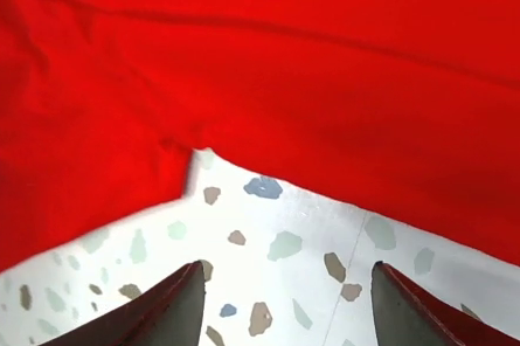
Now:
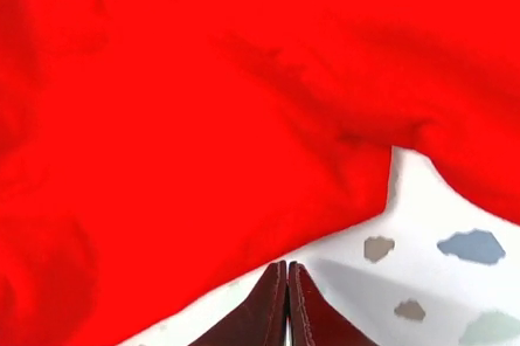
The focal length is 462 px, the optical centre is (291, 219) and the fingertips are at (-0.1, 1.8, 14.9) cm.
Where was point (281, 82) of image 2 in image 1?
[133, 103]
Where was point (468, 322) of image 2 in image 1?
[270, 242]
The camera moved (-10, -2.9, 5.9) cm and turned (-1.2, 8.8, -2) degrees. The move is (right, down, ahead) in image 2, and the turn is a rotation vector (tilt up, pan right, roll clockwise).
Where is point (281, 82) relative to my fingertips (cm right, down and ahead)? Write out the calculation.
In image 1: (133, 103)
Lens distortion: small
Without the rotation = (133, 103) rotated by (1.2, -8.8, 2) degrees = (52, 77)
Disparity in x = 52 - 281 = -229 px
Pixels from centre = 52 - 291 = -239 px
Depth = (focal length * move right - pixels from centre * move ahead) / disparity = (462 * (-10) - (-239) * 5.9) / (-229) = (-4620 - (-1410.1)) / (-229) = -3209.9 / (-229) = 14.0 cm
Right of the camera = (x - centre x) * depth / focal length = (281 - 291) * 14.0 / 462 = -0.3 cm
Down from the camera = (y - centre y) * depth / focal length = (82 - 219) * 14.0 / 462 = -4.2 cm
Offset = (right, down, depth) - fingertips = (-0.3, -4.2, 14.0) - (-0.1, 1.8, 14.9) = (-0.2, -6.0, -0.9) cm
If I closed now, would that point be between the fingertips? no
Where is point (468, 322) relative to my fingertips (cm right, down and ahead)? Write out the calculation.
In image 1: (270, 242)
Lens distortion: small
Without the rotation = (270, 242) rotated by (1.2, -8.8, 2) degrees = (197, 231)
Disparity in x = 197 - 468 = -271 px
Pixels from centre = 197 - 291 = -94 px
Depth = (focal length * move right - pixels from centre * move ahead) / disparity = (462 * (-10) - (-94) * 5.9) / (-271) = (-4620 - (-554.6)) / (-271) = -4065.4 / (-271) = 15.0 cm
Right of the camera = (x - centre x) * depth / focal length = (468 - 291) * 15.0 / 462 = 5.7 cm
Down from the camera = (y - centre y) * depth / focal length = (322 - 219) * 15.0 / 462 = 3.3 cm
Offset = (right, down, depth) - fingertips = (5.7, 3.3, 15.0) - (-0.1, 1.8, 14.9) = (5.8, 1.5, 0.1) cm
If I closed now, would that point be between the fingertips? no
